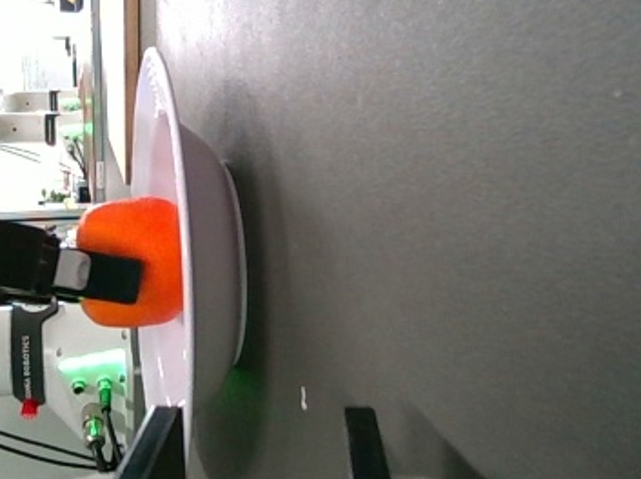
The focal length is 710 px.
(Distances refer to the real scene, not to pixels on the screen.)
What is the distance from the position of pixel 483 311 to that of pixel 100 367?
76.3cm

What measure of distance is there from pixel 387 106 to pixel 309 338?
3.77 inches

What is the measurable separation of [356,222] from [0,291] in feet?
0.663

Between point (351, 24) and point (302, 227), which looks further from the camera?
point (302, 227)

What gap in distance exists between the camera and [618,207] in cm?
10.5

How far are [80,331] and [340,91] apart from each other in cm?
72.0

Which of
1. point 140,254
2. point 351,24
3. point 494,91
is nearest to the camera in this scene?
point 494,91

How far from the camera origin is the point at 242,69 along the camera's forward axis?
30.6 centimetres

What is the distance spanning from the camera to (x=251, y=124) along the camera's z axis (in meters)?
0.297

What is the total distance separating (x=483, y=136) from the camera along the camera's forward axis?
13.5cm

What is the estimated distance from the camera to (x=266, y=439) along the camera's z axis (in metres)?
0.296

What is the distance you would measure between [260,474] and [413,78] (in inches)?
8.21

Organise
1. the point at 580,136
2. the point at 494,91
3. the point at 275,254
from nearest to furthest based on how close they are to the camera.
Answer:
the point at 580,136
the point at 494,91
the point at 275,254

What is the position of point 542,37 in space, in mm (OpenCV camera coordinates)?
(37, -34, 118)

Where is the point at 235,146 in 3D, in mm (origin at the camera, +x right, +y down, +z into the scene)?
(-40, -44, 328)

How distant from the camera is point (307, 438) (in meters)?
0.246

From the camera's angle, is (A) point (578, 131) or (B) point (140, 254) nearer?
(A) point (578, 131)

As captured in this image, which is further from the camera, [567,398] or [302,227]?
[302,227]

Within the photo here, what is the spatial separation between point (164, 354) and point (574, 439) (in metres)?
0.312

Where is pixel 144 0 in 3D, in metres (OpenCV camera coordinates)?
(-0.164, -0.223, 0.637)

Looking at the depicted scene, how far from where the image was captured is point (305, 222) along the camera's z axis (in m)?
0.237

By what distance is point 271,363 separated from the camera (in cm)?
28.6

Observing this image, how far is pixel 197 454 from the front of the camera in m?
0.468
